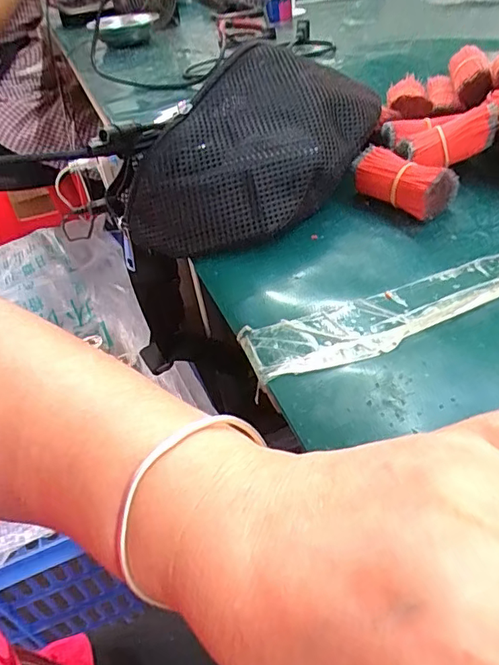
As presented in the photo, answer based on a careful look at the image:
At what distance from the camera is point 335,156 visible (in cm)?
37.4

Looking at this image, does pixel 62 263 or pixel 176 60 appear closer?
pixel 176 60

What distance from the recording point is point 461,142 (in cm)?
38.9

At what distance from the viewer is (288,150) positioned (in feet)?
1.186

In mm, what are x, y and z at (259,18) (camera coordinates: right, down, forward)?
(19, -603, 977)

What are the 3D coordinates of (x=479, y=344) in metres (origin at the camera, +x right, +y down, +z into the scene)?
(0.124, 0.006, 0.274)

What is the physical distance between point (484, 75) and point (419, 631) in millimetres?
462

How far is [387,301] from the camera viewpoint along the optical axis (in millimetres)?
310

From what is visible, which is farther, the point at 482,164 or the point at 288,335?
the point at 482,164

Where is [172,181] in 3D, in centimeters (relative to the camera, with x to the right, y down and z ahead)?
(-5.2, -10.2, 34.6)

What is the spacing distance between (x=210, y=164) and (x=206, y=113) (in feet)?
0.138

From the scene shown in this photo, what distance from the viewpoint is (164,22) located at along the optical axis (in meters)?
0.930

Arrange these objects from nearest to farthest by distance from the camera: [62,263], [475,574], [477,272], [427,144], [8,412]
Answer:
[475,574], [8,412], [477,272], [427,144], [62,263]

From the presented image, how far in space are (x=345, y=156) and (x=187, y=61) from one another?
0.525 meters

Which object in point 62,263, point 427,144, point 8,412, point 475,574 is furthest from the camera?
point 62,263

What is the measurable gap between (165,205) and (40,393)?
0.189 metres

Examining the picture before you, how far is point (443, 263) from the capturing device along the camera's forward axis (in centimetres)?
33.6

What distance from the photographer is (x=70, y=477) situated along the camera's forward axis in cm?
18.3

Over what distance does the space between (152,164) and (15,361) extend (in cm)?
18.5

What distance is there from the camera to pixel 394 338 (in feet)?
0.936

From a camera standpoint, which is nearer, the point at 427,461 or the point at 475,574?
the point at 475,574

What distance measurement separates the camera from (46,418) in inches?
7.80

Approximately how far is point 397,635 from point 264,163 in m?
0.304
